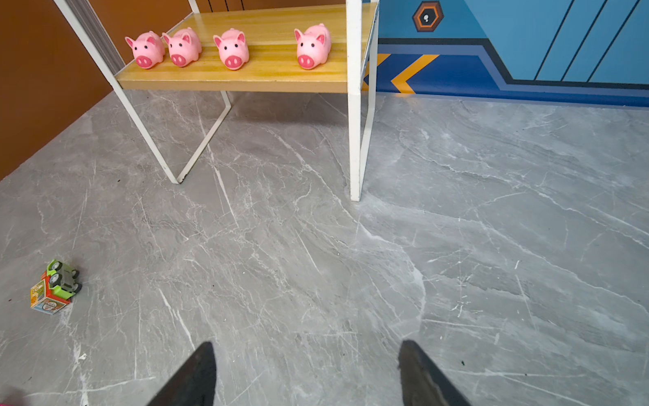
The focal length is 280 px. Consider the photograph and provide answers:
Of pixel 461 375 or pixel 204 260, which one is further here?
pixel 204 260

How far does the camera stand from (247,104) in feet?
1.80

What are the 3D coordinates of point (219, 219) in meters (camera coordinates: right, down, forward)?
(-0.149, 0.021, 0.378)

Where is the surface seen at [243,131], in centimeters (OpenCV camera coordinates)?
(-15.0, -12.3, 49.4)

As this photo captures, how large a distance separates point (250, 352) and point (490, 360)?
8.84 inches

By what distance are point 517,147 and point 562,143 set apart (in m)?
0.06

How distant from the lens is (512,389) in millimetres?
247

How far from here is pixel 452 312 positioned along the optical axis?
28.7cm

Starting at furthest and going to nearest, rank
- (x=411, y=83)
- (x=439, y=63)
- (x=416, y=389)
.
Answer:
(x=411, y=83), (x=439, y=63), (x=416, y=389)

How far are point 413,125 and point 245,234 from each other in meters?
0.32

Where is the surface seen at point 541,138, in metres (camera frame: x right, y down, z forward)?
(0.316, -0.089, 0.425)

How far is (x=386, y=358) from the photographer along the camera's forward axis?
0.27 meters

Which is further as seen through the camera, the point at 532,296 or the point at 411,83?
the point at 411,83

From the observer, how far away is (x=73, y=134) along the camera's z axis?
0.54 metres

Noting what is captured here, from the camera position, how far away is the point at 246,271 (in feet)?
1.07

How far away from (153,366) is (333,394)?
18.3 centimetres

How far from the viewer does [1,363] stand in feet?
0.92

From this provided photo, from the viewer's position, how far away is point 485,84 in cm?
51.3

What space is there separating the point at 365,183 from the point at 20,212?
0.56 metres

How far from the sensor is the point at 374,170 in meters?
0.41

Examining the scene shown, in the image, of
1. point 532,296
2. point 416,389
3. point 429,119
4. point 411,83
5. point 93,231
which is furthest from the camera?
point 411,83

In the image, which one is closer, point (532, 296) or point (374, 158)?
point (532, 296)

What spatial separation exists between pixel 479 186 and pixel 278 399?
1.102 ft
